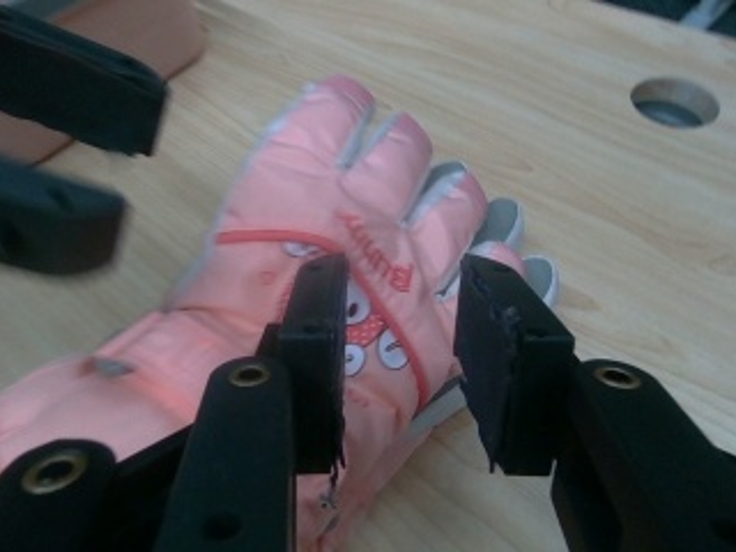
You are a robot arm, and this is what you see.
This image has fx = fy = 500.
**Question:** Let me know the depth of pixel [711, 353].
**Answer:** Somewhere near 21.8 cm.

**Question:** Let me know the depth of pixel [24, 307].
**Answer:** Somewhere near 24.8 cm.

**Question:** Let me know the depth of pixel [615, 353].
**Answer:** Somewhere near 21.9 cm.

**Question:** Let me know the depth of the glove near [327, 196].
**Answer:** Somewhere near 15.9 cm.

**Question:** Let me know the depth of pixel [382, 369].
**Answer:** Somewhere near 15.0 cm.

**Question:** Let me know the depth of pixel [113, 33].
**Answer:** Somewhere near 30.0 cm.

